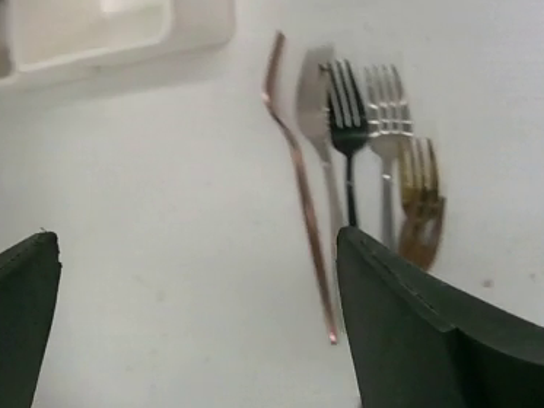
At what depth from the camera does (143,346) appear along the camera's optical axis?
1.599ft

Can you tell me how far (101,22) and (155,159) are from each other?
0.123 metres

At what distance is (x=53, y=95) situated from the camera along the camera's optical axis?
0.509 metres

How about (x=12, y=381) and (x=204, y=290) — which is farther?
(x=204, y=290)

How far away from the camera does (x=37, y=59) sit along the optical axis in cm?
40.1

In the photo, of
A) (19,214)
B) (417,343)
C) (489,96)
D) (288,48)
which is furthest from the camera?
(19,214)

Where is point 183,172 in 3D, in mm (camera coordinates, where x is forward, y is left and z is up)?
(449, 70, 25)

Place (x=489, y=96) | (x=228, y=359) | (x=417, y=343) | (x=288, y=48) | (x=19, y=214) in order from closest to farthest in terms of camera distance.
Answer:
(x=417, y=343) → (x=489, y=96) → (x=288, y=48) → (x=228, y=359) → (x=19, y=214)

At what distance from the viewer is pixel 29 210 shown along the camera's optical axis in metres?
0.541

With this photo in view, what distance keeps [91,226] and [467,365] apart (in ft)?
1.534

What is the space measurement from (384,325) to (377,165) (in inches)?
10.75

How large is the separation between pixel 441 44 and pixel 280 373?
250mm

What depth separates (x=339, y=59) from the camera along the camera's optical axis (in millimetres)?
378

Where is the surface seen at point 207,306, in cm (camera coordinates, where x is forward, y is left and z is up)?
(45.1, 5.0, -7.9)

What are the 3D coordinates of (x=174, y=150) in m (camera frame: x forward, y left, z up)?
(0.451, 0.078, 0.042)

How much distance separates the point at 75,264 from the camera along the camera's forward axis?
0.518m

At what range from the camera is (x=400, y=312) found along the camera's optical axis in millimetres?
99

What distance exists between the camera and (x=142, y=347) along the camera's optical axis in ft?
1.603

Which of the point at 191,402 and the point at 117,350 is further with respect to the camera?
the point at 117,350

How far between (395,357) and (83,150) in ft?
1.456

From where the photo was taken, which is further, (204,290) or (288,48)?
(204,290)

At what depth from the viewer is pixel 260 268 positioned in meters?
0.425

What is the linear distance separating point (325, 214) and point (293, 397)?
5.33 inches
